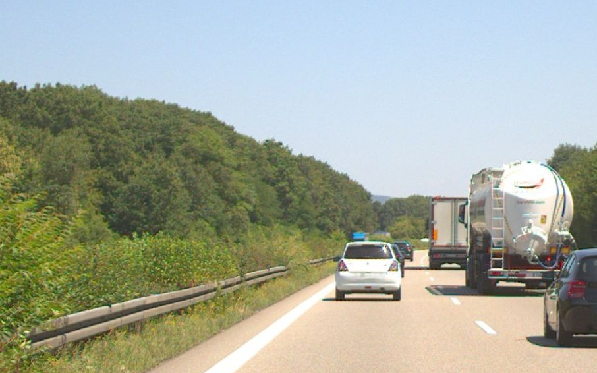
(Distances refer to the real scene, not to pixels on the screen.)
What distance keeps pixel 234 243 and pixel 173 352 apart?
15.5 meters

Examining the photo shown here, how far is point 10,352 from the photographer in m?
18.6

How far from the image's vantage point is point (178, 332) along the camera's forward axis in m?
31.4

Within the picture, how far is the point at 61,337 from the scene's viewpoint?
22.2 m

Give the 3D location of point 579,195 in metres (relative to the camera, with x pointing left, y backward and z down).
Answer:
(-7.78, -62.32, 0.24)

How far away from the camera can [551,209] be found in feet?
204

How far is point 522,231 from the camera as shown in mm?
62818

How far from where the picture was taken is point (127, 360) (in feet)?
80.6

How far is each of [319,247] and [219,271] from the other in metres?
40.7

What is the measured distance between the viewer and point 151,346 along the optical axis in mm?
26810

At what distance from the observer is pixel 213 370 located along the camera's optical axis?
85.9 feet

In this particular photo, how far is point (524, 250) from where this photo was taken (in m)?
62.8

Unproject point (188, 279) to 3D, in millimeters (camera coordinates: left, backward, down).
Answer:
(1852, -38261, 1560)

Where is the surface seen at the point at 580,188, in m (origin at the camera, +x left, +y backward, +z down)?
(-7.81, -62.31, 0.04)

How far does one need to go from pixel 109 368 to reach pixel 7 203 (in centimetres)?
277
